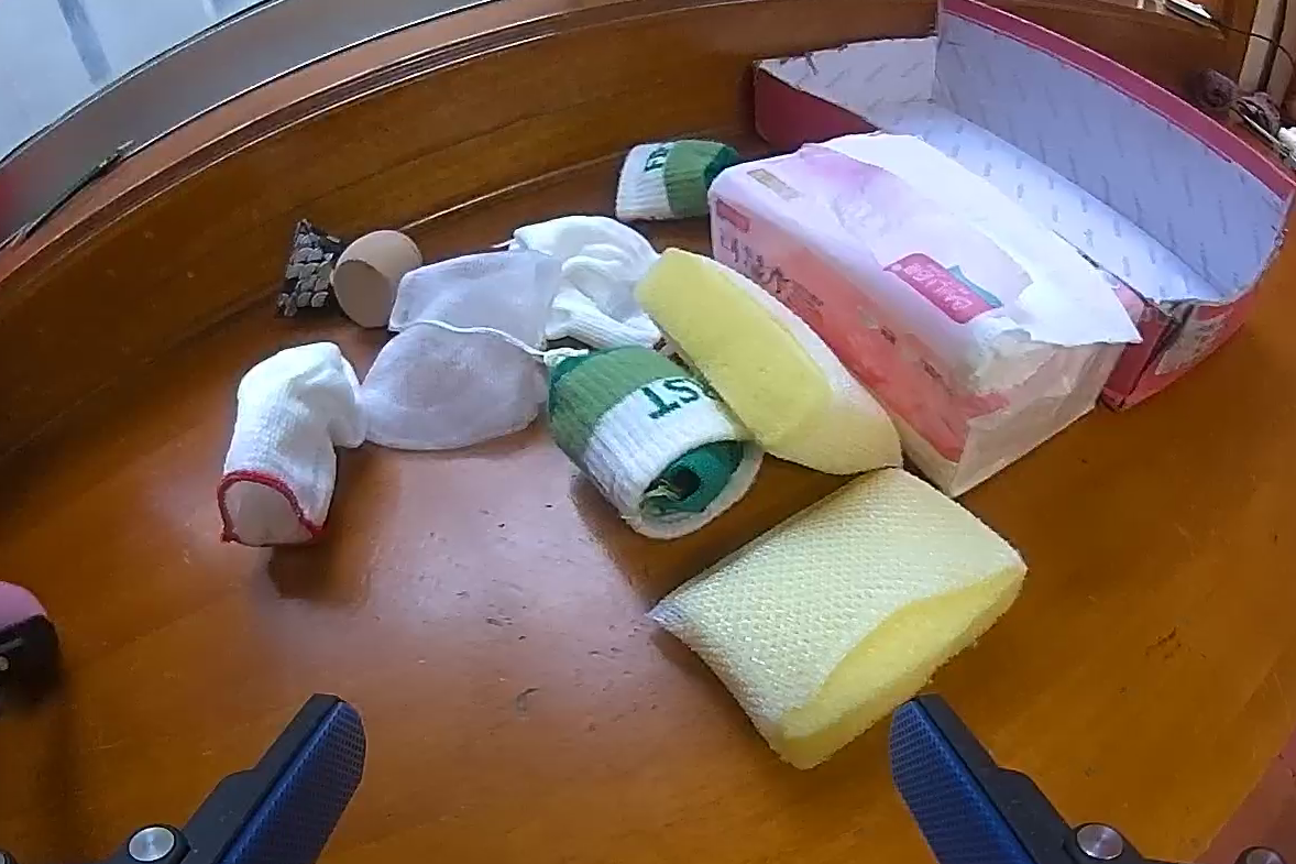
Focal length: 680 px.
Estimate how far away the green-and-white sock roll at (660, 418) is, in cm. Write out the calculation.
Real span ≈ 4.3 cm
Edge pixels: (592, 480), (702, 381)
Span in the image = √((702 − 592)² + (480 − 381)²) = 148 px
Depth = focal length × real span ÷ span in the image = 680 × 4.3 ÷ 148 = 19.8 cm
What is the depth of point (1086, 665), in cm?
16.7
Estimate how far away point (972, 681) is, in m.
0.169
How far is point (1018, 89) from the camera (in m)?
0.314
